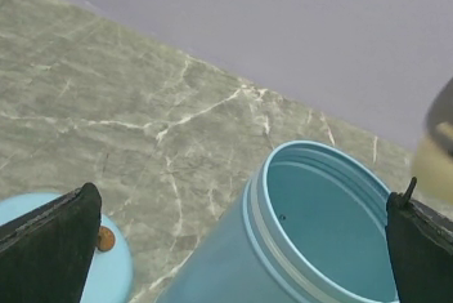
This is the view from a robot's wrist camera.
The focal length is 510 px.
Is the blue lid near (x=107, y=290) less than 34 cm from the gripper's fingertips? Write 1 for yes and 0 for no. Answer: 1
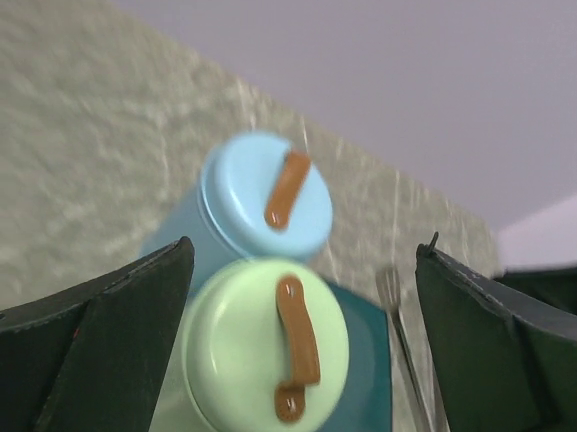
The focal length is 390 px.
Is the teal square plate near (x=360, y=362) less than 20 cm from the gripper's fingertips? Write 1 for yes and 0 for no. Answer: 0
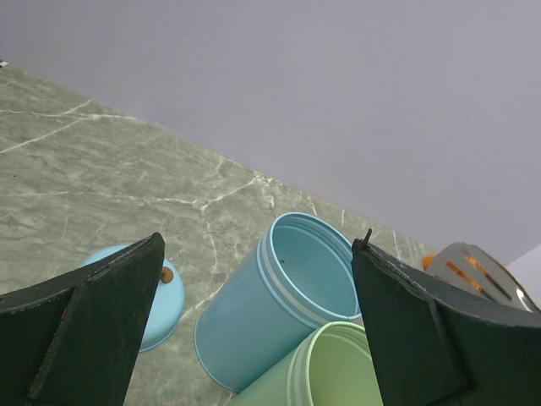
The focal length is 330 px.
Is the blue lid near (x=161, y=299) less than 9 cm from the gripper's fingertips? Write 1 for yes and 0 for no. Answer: 0
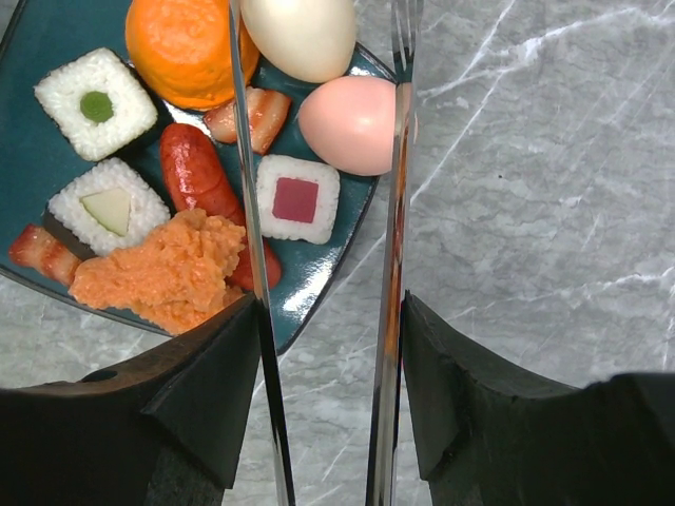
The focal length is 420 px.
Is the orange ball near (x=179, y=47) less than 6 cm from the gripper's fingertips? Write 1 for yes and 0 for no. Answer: 0
